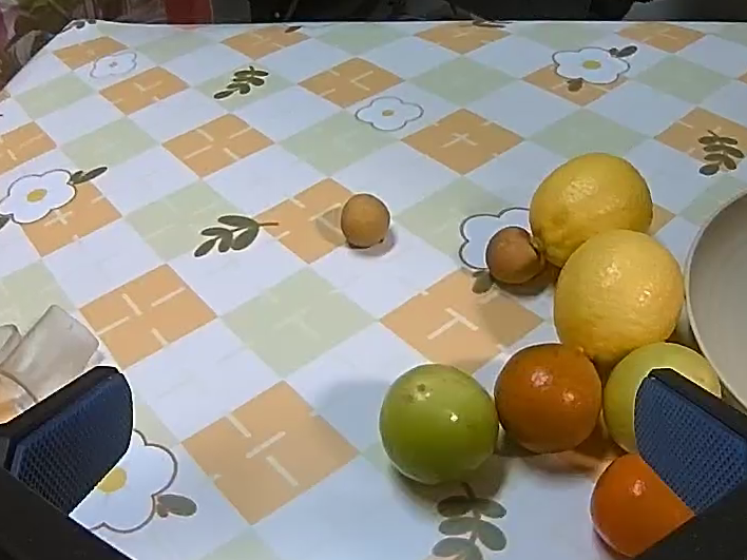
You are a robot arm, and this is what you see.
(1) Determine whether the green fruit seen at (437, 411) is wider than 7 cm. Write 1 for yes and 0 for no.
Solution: 0
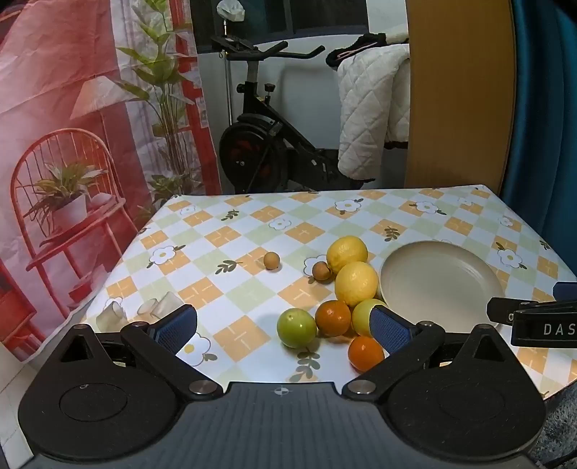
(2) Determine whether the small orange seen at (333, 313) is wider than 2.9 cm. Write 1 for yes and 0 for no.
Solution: 1
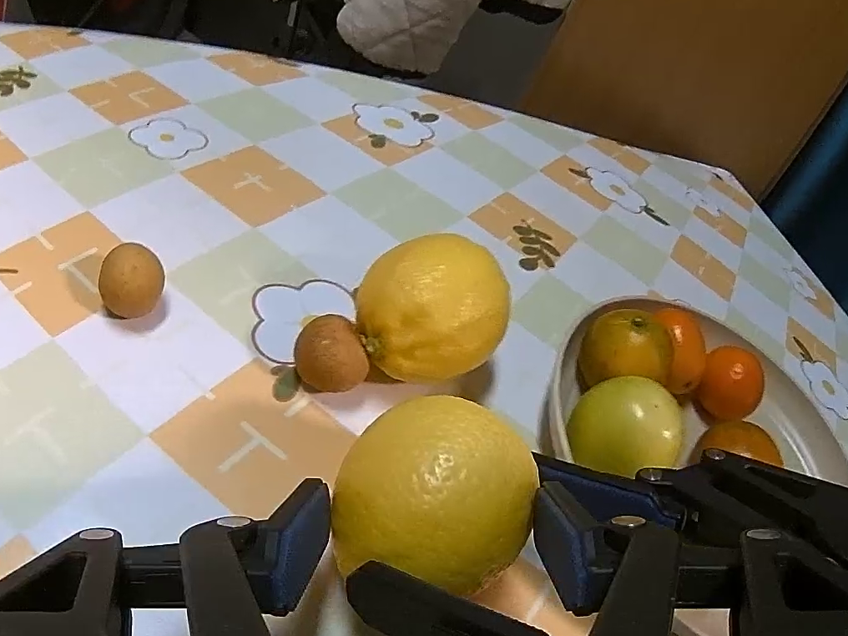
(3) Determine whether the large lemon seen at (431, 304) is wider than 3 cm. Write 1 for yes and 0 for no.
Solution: 1
